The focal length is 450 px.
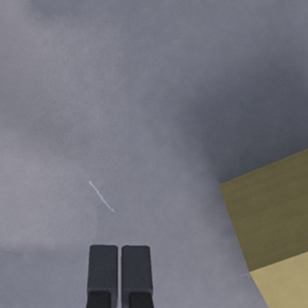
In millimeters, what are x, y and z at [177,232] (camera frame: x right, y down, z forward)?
(9, 32, 184)

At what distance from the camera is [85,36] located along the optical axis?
5.07 inches

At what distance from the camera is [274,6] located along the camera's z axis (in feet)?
0.429

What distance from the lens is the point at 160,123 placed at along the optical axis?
0.494ft

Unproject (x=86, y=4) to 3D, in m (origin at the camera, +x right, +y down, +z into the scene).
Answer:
(-0.019, -0.042, 0.123)

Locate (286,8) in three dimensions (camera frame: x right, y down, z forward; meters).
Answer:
(0.038, -0.042, 0.132)

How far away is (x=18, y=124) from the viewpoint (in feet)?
0.472

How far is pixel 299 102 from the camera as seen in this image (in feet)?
0.499

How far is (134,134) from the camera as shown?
152 millimetres

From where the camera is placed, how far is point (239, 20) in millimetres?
132

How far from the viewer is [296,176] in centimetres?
15.8

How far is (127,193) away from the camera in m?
0.168
